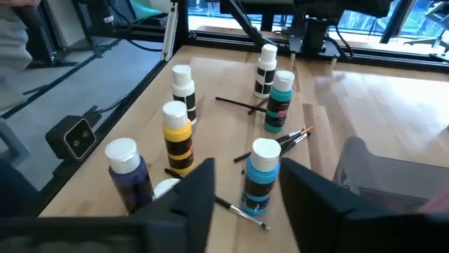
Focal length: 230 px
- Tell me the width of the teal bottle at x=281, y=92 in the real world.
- Approximately 32 millimeters
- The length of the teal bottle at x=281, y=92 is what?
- Approximately 101 millimeters
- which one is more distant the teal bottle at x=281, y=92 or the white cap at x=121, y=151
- The teal bottle
